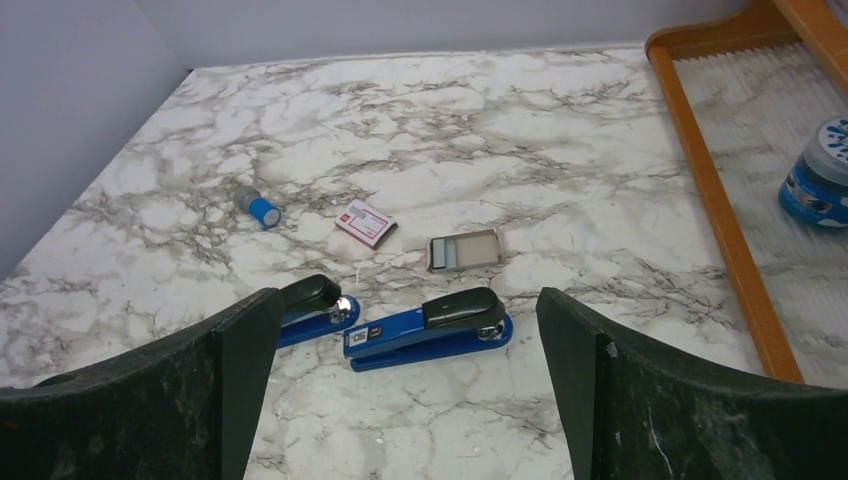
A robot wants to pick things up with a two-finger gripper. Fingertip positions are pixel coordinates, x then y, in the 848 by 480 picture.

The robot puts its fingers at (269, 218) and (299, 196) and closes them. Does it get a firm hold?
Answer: No

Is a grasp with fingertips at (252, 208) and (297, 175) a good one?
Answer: No

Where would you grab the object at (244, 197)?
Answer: [[245, 224], [275, 199]]

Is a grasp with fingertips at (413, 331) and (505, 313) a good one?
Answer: No

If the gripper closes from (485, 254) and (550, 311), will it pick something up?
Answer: No

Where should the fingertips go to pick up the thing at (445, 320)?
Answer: [[426, 295], [429, 367]]

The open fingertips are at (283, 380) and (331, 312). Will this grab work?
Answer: No

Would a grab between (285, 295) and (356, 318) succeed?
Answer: Yes

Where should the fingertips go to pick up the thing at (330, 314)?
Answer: [[284, 308], [361, 287]]

